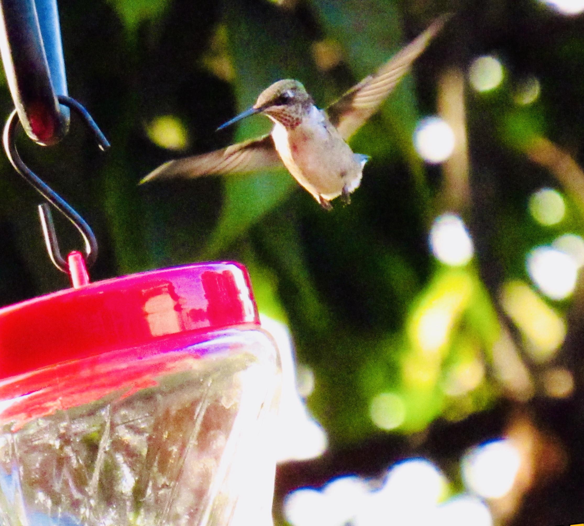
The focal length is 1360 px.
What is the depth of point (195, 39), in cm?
37.3
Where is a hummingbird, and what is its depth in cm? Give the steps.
Position in the image: (308, 132)
Edges: (140, 181), (448, 15)
Size in pixels = sqrt((448 - 140)**2 + (181 - 15)**2) = 350 px
True size ~ 10.3 cm
Distance = focal length * true size / size in pixels = 1360 * 10.3 / 350 = 40.0 cm
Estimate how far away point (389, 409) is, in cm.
44.8
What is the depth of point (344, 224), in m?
0.401
